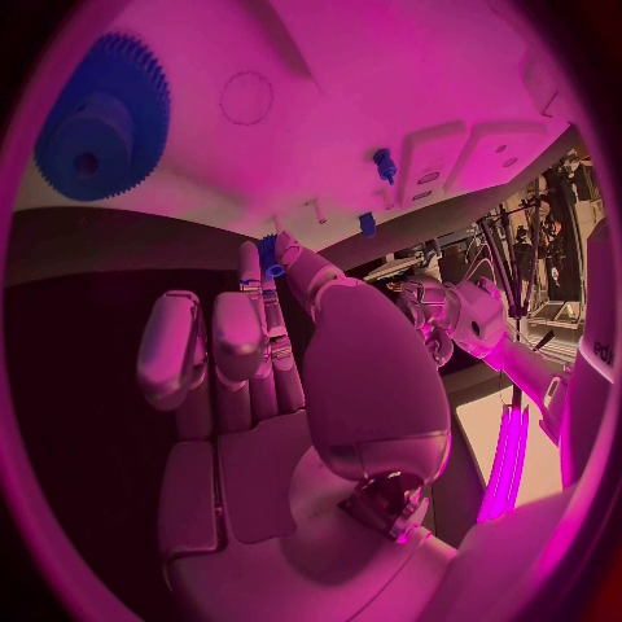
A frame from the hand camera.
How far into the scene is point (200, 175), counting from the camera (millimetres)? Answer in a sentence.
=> The depth of point (200, 175) is 78 millimetres.
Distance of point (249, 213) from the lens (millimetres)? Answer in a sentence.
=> From where the picture was taken, point (249, 213) is about 133 millimetres away.
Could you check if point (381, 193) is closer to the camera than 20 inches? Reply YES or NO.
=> YES
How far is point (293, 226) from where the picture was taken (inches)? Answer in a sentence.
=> The distance from the camera to point (293, 226) is 7.2 inches.
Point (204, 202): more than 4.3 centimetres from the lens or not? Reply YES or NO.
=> YES
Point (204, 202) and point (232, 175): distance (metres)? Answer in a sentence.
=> Point (204, 202) and point (232, 175) sit about 0.028 metres from each other.
